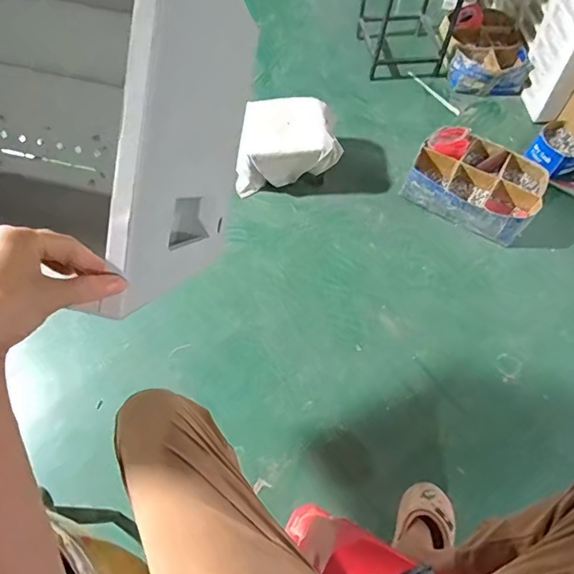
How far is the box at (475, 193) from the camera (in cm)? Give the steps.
Edges: (417, 154), (537, 214)
Physical size ≈ 42.3 cm
Size in pixels = √((537 - 417)² + (214 - 154)²) = 134 px
Focal length ≈ 460 px
Distance from the camera = focal length × physical size / size in pixels = 460 × 42.3 / 134 = 145.2 cm
